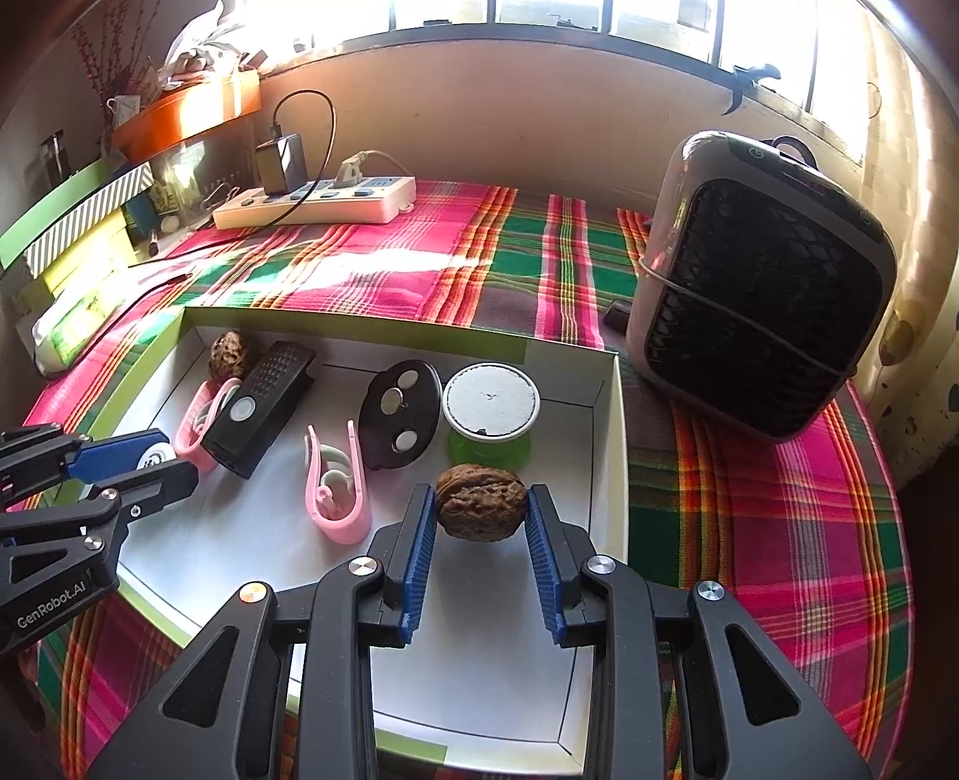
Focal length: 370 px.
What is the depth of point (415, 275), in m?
0.24
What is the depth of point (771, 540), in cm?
12.3
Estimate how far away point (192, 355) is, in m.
0.18
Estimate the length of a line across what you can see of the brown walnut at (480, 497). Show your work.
True size ≈ 2.6 cm
Edge pixels: (478, 541), (482, 465)
Size in the image = sqrt((482 - 478)^2 + (541 - 465)^2) = 76 px
